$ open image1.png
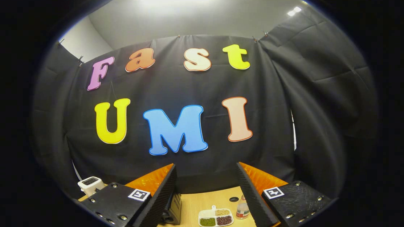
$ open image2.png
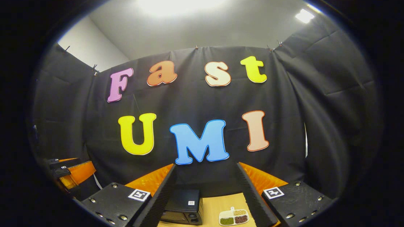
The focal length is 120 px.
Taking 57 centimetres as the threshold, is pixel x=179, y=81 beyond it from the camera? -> yep
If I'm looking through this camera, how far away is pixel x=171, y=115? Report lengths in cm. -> 72.6 centimetres
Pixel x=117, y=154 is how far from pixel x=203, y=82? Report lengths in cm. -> 88.2 centimetres
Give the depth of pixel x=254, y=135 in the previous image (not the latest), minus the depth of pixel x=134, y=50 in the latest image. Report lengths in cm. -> -96.7 centimetres
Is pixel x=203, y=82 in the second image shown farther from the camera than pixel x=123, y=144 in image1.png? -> yep
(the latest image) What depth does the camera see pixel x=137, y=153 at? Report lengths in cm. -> 66.1 centimetres
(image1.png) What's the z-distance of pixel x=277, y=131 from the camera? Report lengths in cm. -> 64.6 centimetres
